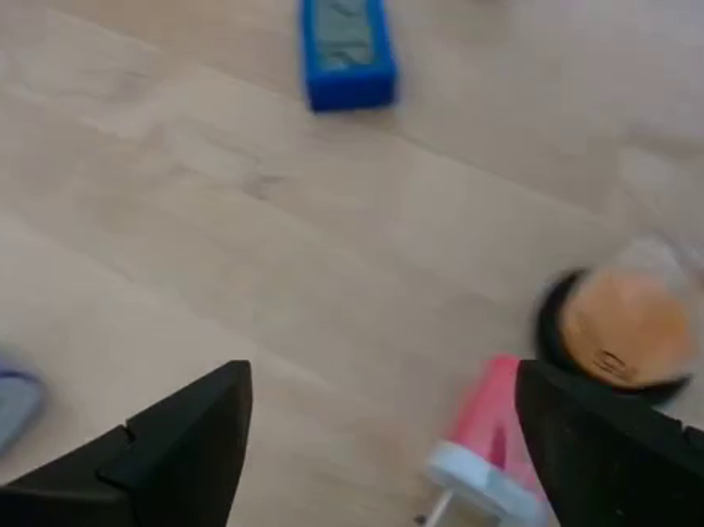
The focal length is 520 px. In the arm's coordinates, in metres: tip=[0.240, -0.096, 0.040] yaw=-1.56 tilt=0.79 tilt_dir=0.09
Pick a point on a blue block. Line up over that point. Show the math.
Blue block: pixel (346, 37)
Spot straight below the gripper: (382, 425)
Gap right in the image ≈ -0.008 m
Gap up in the image ≈ 0.150 m
Image right, in the arm's axes = (cos(yaw), sin(yaw)) = (cos(-1.56), sin(-1.56)) = (0.011, -1.000)
Image up, in the arm's axes = (-sin(yaw), cos(yaw)) = (1.000, 0.011)
Move = gap right × image right + gap up × image up = -0.008 × (0.011, -1.000) + 0.150 × (1.000, 0.011) = (0.150, 0.010) m
Goal = tip + move = (0.240, -0.096) + (0.150, 0.010) = (0.390, -0.086) m
Distance to move = √(0.150² + 0.010²) = 0.150 m
Lined up to begin with (within 0.02 m)? 0.150 ≥ 0.02, so no
